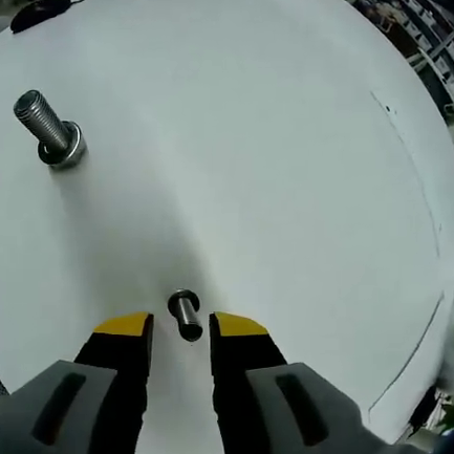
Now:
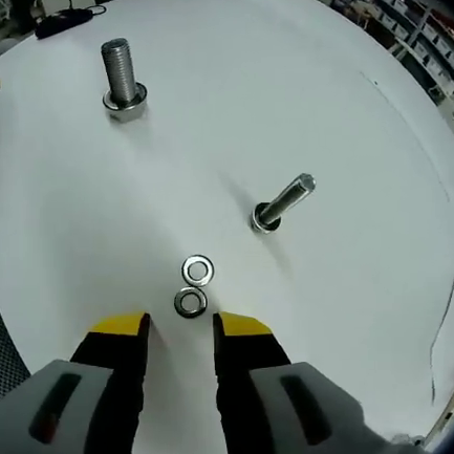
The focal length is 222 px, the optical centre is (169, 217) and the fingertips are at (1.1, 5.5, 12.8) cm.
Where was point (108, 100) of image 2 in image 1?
[40, 150]
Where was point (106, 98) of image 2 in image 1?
[38, 148]
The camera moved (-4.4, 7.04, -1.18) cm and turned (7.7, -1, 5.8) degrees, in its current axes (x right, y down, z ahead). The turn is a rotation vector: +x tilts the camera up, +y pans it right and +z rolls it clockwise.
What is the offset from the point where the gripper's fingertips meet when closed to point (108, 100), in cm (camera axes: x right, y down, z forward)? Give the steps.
Same point in image 1: (40, 150)
Lens distortion: too large to triangulate
Depth ≈ 15.9 cm
Right of the camera ≈ -5.0 cm
Down from the camera ≈ -9.7 cm
Offset = (right, down, depth) - fingertips = (-5.0, -9.7, 15.9) - (1.1, 5.5, 12.8) = (-6.1, -15.2, 3.1) cm
Would closing now pinch that exact spot? no
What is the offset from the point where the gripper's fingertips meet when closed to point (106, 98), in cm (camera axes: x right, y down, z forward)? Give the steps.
Same point in image 1: (38, 148)
Lens distortion: too large to triangulate
Depth ≈ 16.0 cm
Right of the camera ≈ -5.3 cm
Down from the camera ≈ -10.0 cm
Offset = (right, down, depth) - fingertips = (-5.3, -10.0, 16.0) - (1.1, 5.5, 12.8) = (-6.4, -15.5, 3.2) cm
Would closing now pinch that exact spot? no
